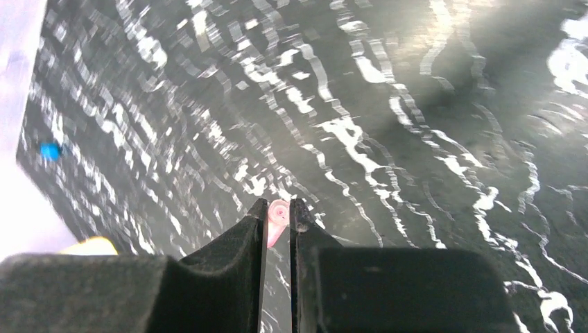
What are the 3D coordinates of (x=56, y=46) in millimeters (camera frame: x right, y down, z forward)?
(-357, -184, 446)

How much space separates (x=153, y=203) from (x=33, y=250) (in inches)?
16.73

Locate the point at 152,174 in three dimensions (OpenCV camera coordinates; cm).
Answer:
(-21.1, 0.7, 44.6)

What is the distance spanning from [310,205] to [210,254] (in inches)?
9.86

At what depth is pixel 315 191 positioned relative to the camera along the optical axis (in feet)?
1.036

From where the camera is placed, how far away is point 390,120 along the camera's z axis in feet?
0.825

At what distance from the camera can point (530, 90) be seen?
19.9 centimetres

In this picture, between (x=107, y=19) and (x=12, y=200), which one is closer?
(x=107, y=19)

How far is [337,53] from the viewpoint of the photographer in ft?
0.827

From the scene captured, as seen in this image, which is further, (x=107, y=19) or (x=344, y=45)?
(x=107, y=19)

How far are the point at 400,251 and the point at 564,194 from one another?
0.830ft

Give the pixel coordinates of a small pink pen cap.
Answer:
[278,214]

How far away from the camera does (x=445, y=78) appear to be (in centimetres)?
22.1

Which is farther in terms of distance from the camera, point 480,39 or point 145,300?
point 480,39

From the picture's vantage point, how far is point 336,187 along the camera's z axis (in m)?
0.301

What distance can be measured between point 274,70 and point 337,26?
7.3 cm

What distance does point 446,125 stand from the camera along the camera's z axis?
0.760 feet

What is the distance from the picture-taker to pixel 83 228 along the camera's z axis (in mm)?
651
